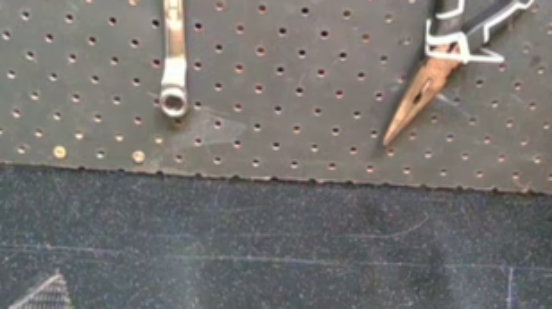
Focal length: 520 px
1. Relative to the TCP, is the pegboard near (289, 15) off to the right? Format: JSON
{"answer": false}
